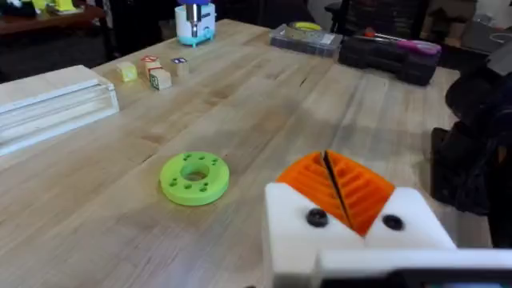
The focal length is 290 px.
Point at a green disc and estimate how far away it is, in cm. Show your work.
Pixel: (194, 174)
Edge pixels: (160, 178), (228, 178)
Size in pixels = 228 − 160 = 68 px
Actual size ≈ 8.5 cm
Distance from the camera = focal length × actual size ÷ size in pixels = 290 × 8.5 ÷ 68 = 36.2 cm
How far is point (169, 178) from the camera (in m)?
0.367
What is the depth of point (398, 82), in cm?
72.0
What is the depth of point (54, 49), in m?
2.762
